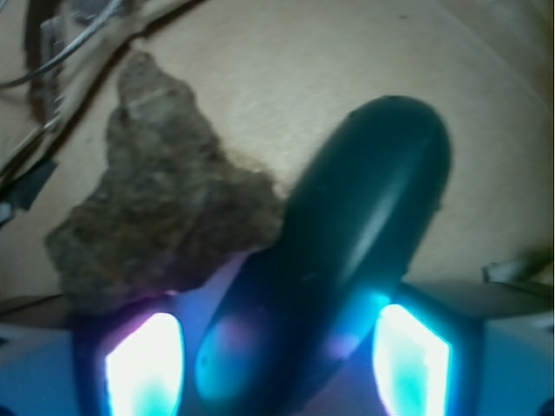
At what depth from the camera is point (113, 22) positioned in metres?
0.054

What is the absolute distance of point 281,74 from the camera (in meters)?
0.063

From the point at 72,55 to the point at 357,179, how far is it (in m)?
0.061

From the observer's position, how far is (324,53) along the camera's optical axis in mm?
64

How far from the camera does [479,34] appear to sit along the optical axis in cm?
6.6

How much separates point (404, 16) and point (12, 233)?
0.103m

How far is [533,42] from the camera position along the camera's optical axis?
0.065 m

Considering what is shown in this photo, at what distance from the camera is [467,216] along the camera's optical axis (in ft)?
0.210

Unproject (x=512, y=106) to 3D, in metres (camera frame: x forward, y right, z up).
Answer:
(0.066, 0.063, 0.027)

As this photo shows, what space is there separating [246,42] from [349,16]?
0.083 feet

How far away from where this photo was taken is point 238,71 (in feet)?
0.204

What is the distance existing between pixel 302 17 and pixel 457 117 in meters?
0.043

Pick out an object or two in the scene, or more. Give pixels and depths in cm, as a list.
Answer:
- plastic pickle [346,251]: 5.2 cm

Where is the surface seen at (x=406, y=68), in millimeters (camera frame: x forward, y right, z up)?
(65, 34, 34)

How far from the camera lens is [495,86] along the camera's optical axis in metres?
0.066
